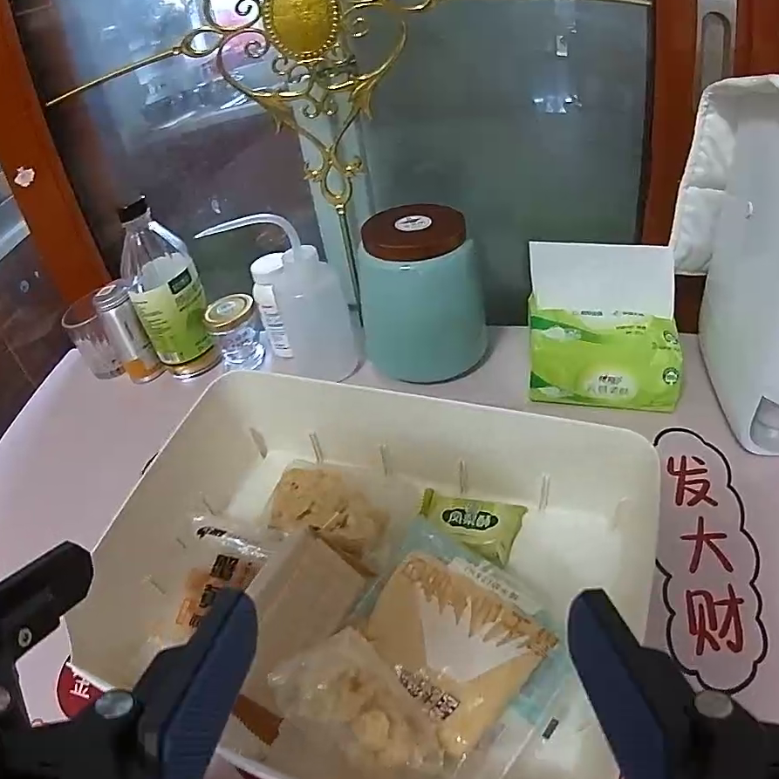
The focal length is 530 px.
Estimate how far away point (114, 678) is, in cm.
28.8
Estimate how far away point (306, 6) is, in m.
0.318
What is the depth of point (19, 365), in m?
0.740
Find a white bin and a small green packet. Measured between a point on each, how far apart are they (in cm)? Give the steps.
White bin: pixel (629, 501), depth ≈ 32.2 cm
Small green packet: pixel (474, 522), depth ≈ 35.4 cm
Difference across the image ≈ 9.9 cm
Depth difference = 35.4 - 32.2 = 3.2 cm
Distance = sqrt(difference across the image^2 + depth difference^2) = sqrt(9.9^2 + 3.2^2) = 10.4 cm
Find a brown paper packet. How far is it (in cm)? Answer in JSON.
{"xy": [306, 584], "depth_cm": 30.4}
